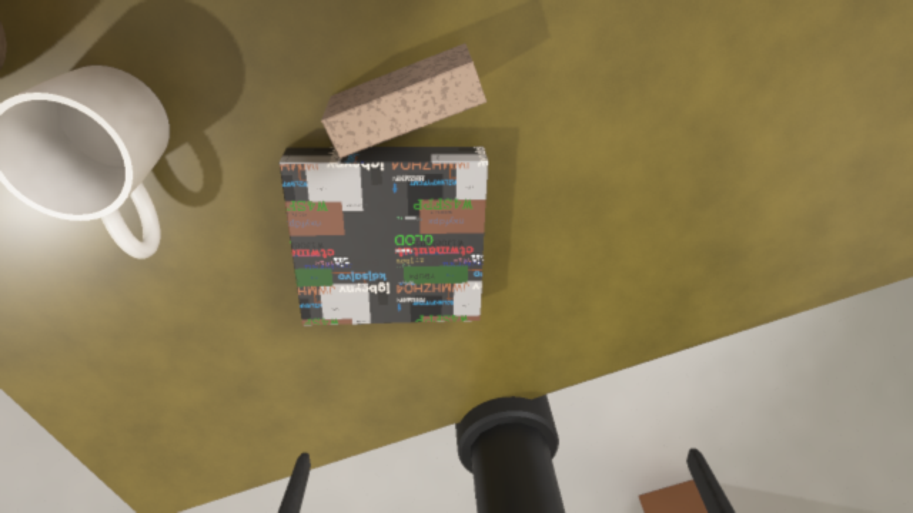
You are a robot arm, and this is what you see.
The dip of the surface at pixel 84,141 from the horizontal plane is 1°.
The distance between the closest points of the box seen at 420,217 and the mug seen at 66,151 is 70 mm.
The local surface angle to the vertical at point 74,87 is 1°.
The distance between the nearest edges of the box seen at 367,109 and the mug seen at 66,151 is 100 mm.
